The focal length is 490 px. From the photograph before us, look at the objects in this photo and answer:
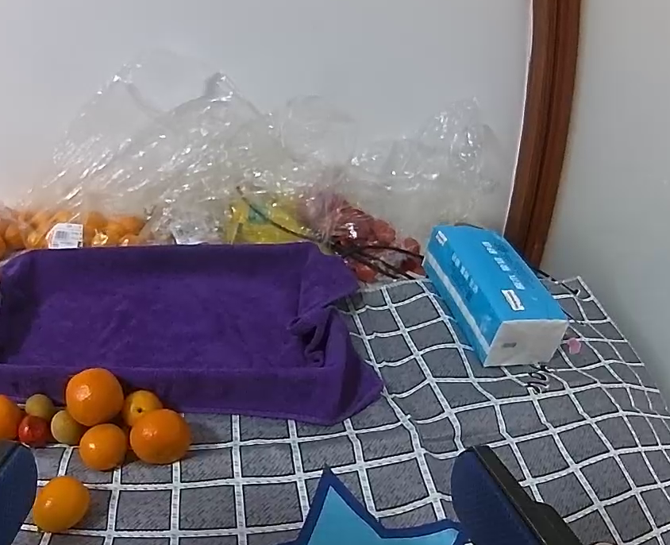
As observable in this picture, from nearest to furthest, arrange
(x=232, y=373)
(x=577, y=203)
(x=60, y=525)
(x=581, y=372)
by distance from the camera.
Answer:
(x=60, y=525)
(x=232, y=373)
(x=581, y=372)
(x=577, y=203)

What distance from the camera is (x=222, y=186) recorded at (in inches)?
22.15

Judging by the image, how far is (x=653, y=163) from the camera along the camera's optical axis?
481mm

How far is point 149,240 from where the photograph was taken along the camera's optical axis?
1.733 feet

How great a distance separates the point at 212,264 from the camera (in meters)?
0.517

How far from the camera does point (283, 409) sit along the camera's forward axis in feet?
1.184

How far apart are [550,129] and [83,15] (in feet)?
2.148

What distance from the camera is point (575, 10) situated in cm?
55.8

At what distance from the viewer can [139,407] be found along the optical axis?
1.054 ft

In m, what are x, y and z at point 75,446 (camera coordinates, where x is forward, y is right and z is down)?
(0.312, -0.191, 0.130)

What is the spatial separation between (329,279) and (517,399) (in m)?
0.214

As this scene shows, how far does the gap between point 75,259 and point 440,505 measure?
17.45 inches

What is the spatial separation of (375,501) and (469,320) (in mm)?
207

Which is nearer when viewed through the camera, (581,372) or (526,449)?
(526,449)

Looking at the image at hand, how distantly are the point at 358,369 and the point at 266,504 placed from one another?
14.4cm

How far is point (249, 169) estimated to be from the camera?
0.549 metres

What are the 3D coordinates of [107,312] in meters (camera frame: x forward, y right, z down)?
(0.451, -0.226, 0.039)

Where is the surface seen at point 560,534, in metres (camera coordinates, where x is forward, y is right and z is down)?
(0.074, 0.044, 0.046)

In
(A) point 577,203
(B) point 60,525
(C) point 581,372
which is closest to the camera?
(B) point 60,525

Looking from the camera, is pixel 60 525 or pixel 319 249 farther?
pixel 319 249

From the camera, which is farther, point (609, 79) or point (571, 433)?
point (609, 79)

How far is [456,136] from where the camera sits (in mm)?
601

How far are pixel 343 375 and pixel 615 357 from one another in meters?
0.320
